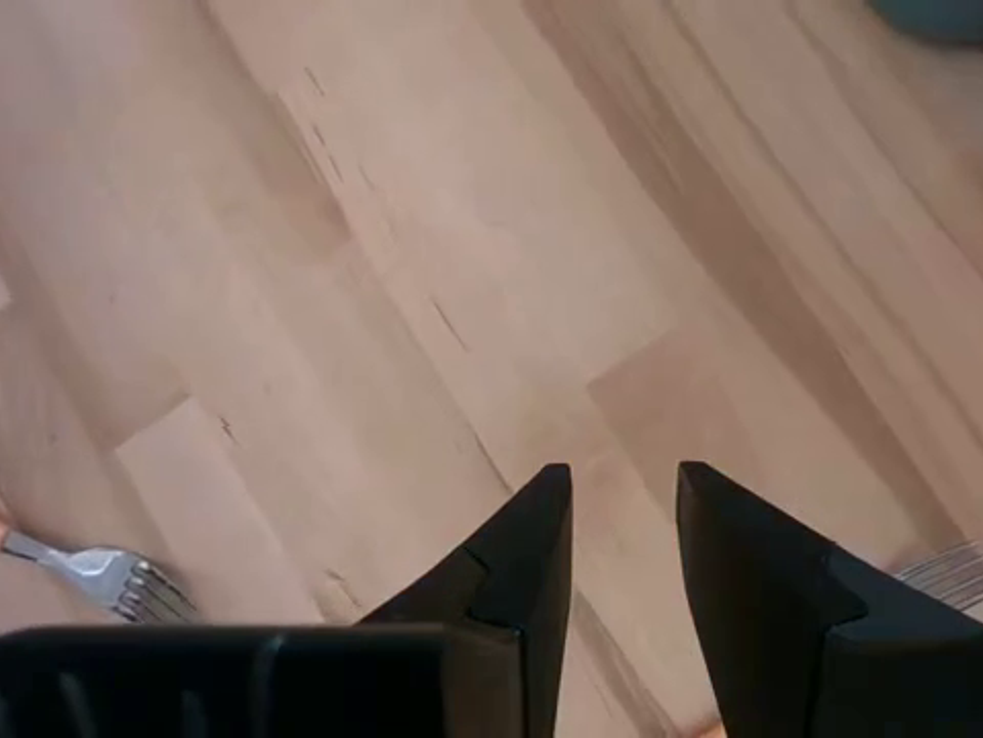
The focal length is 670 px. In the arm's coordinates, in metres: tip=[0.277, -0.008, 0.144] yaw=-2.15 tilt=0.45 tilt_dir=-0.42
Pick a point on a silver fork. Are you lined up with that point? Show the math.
Silver fork: pixel (111, 575)
Spot straight below the gripper: (624, 454)
Offset right in the image ≈ -0.208 m
Offset up in the image ≈ -0.050 m
Image right, in the arm's axes = (cos(yaw), sin(yaw)) = (cos(-2.15), sin(-2.15)) = (-0.547, -0.837)
Image up, in the arm's axes = (-sin(yaw), cos(yaw)) = (0.837, -0.547)
Move = offset right * image right + offset up * image up = -0.208 * (-0.547, -0.837) + (-0.050) * (0.837, -0.547) = (0.072, 0.201) m
Goal = tip + move = (0.277, -0.008) + (0.072, 0.201) = (0.349, 0.193) m
Distance to move = sqrt(0.072^2 + 0.201^2) = 0.214 m
Lined up (within 0.02 m)? 0.214 >= 0.02, so no
